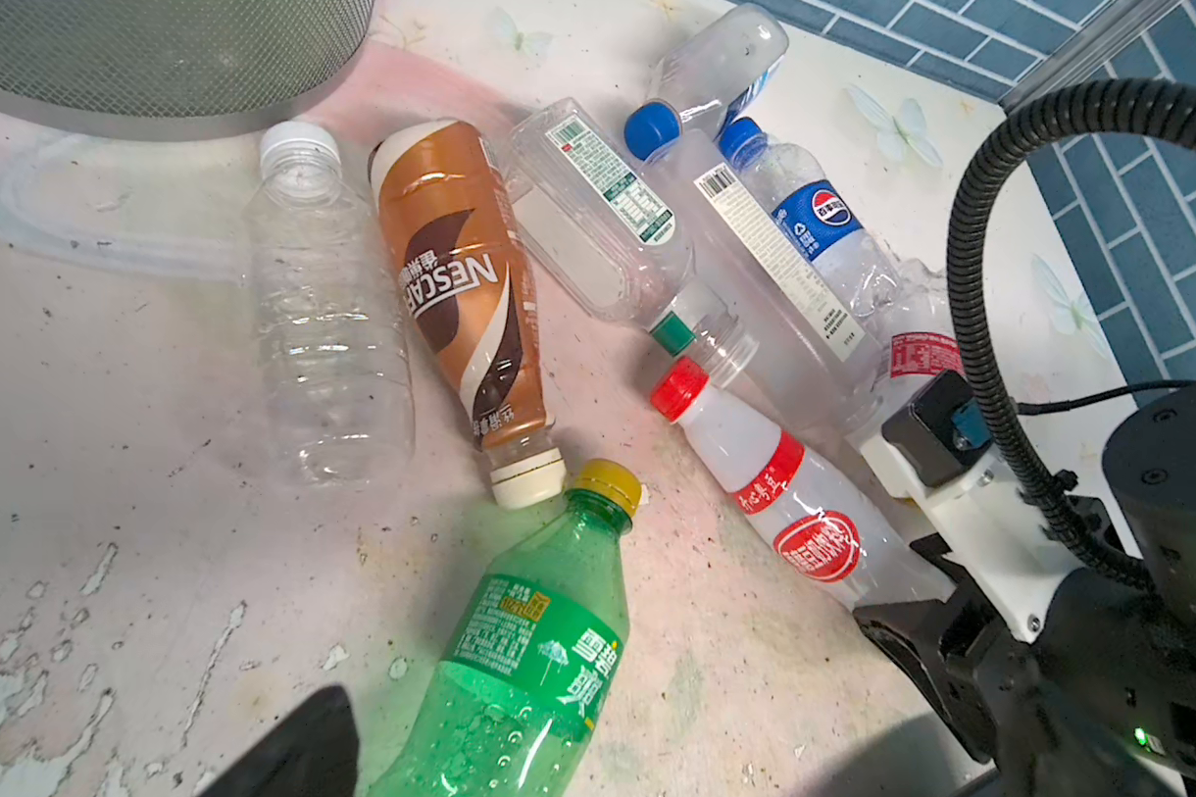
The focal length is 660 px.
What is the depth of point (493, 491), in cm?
30.6
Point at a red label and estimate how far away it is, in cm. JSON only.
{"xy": [822, 550], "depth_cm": 32.9}
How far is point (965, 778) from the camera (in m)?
0.363
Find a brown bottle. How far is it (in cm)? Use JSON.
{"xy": [456, 256], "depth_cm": 28.5}
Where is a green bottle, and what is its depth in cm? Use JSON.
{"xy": [469, 791], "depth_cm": 21.0}
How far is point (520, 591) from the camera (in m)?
0.240
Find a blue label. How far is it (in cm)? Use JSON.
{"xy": [815, 219], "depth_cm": 42.4}
